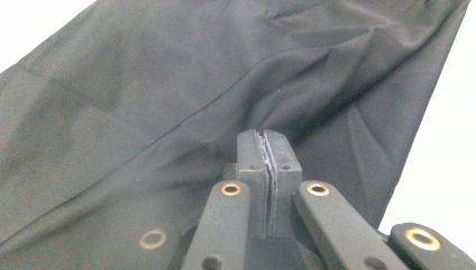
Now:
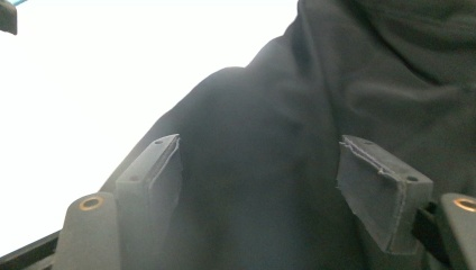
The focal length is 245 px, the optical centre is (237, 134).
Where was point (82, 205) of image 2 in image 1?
on the gripper
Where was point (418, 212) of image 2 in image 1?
on the gripper
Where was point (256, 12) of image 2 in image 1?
out of view
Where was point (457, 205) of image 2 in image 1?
on the gripper
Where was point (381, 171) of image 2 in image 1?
on the gripper
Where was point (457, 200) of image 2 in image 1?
on the gripper
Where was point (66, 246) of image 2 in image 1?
on the gripper
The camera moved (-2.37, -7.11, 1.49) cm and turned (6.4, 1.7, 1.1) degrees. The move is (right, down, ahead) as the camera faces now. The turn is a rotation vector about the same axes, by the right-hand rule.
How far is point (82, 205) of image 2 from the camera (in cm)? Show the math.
Same point in image 1: it moves with the camera, so can't triangulate
Depth by eye ≈ 6.4 cm
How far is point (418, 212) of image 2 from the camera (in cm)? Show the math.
Same point in image 1: it moves with the camera, so can't triangulate
Depth by eye ≈ 6.6 cm
